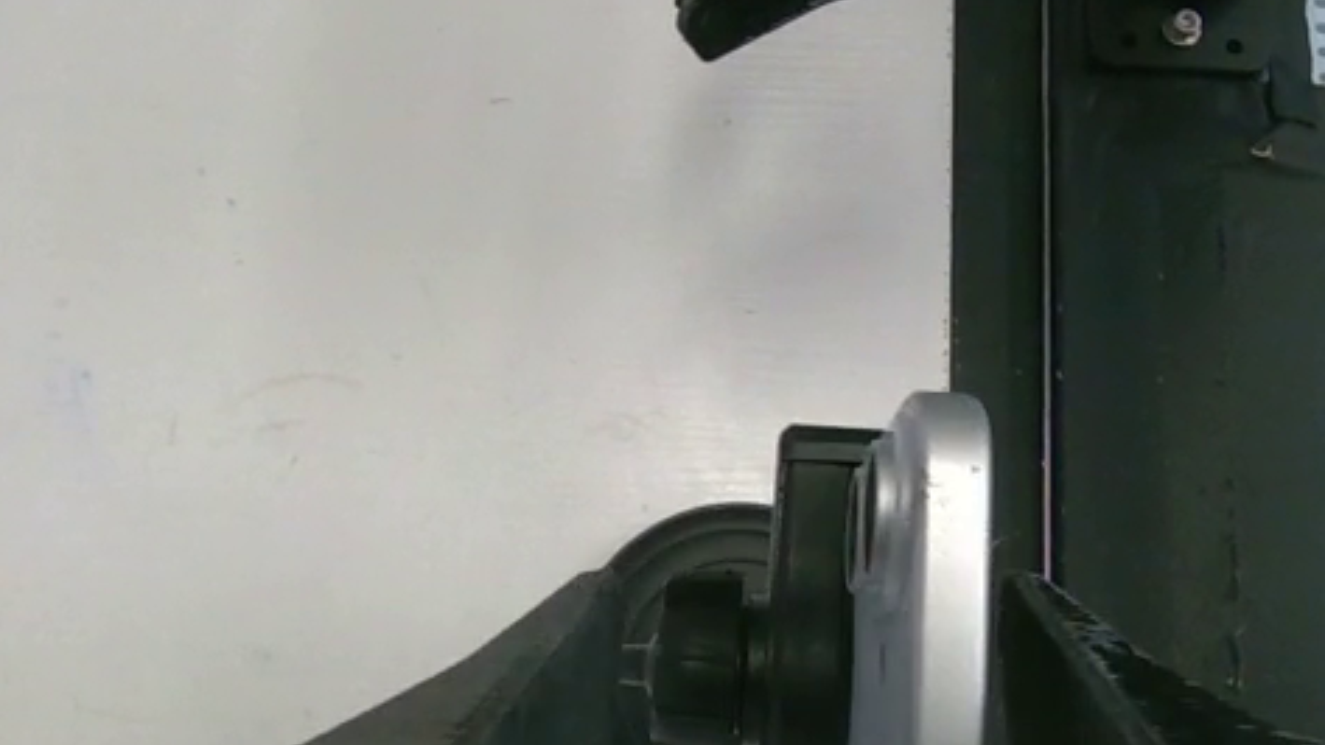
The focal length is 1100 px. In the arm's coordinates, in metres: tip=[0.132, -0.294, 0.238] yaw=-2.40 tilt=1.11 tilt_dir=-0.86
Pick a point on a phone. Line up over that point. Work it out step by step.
Phone: at (937, 544)
Going straight down, the gripper lands at: (809, 597)
Offset right in the image: about 0.011 m
Offset up in the image: about 0.000 m
Image right, in the arm's axes = (cos(yaw), sin(yaw)) = (cos(-2.40), sin(-2.40)) = (-0.737, -0.675)
Image up, in the arm's axes = (-sin(yaw), cos(yaw)) = (0.675, -0.737)
Move = offset right * image right + offset up * image up = 0.011 * (-0.737, -0.675) + 0.000 * (0.675, -0.737) = (-0.008, -0.007) m
New position = tip + move = (0.132, -0.294) + (-0.008, -0.007) = (0.124, -0.301) m
Distance to move = sqrt((-0.008)^2 + (-0.007)^2) = 0.011 m
Lined up to begin with (within 0.02 m)? 0.011 < 0.02, so yes
